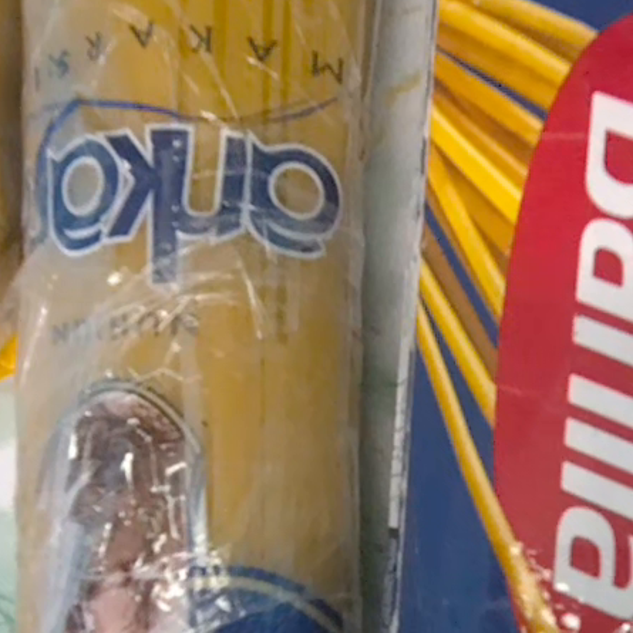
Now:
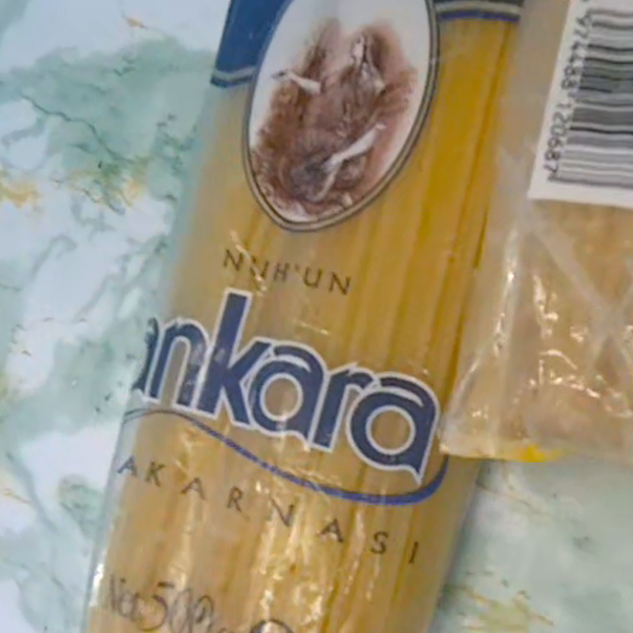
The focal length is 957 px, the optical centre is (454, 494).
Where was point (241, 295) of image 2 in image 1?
out of view
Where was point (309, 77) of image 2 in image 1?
out of view
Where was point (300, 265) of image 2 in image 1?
out of view
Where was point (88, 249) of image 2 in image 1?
out of view
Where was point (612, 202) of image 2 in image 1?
out of view
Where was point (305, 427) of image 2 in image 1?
out of view
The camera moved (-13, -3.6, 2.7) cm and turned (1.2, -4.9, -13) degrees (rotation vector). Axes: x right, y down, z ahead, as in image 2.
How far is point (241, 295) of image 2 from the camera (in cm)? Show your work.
Match in image 1: out of view, so can't triangulate
Depth ≈ 18.8 cm
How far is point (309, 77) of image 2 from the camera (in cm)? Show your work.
Match in image 1: out of view, so can't triangulate
Depth ≈ 19.0 cm
